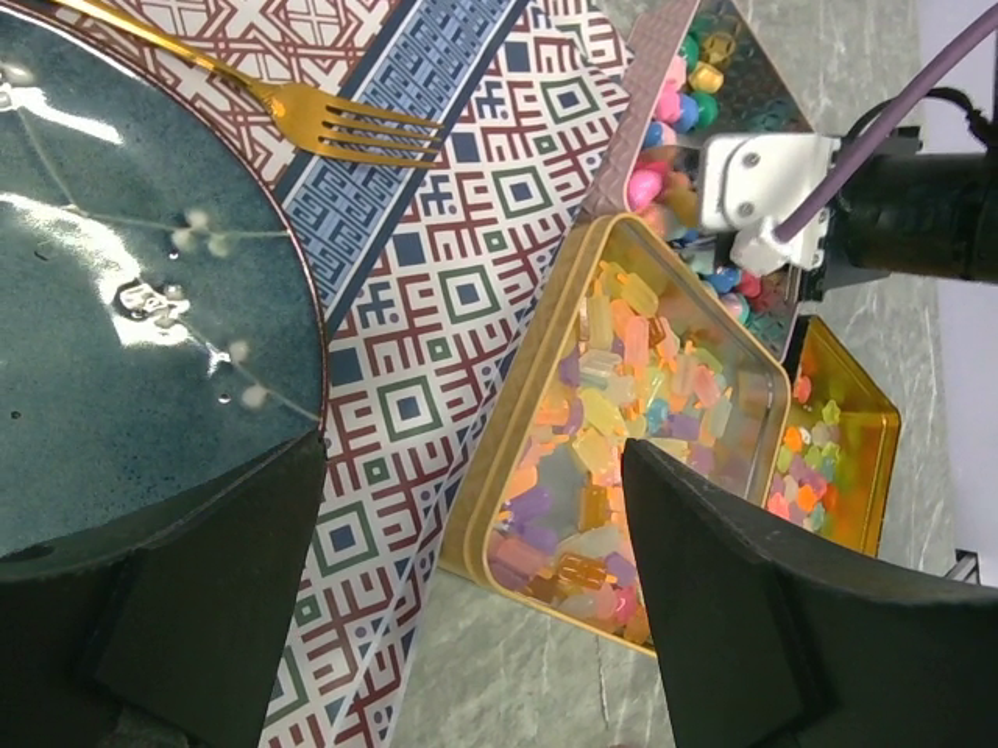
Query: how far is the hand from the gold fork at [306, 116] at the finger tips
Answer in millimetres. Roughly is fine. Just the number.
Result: 171
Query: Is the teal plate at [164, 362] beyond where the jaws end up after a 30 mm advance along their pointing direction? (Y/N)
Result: Y.
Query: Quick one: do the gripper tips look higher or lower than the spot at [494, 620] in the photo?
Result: Higher.
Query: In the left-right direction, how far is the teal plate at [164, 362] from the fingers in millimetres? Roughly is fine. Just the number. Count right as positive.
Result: -108
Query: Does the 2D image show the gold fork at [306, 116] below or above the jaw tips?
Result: Above.
